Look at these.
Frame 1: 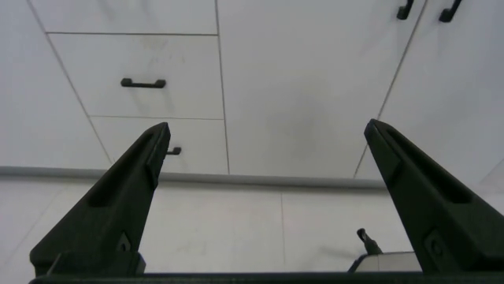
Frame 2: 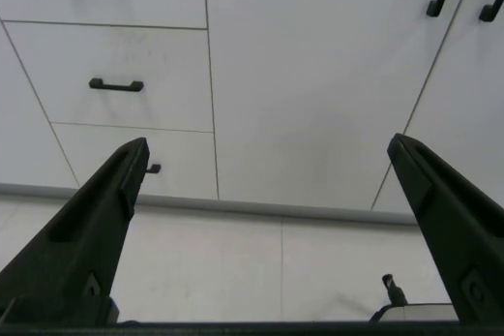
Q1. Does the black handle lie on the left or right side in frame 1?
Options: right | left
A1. left

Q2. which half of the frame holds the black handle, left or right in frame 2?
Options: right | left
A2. right

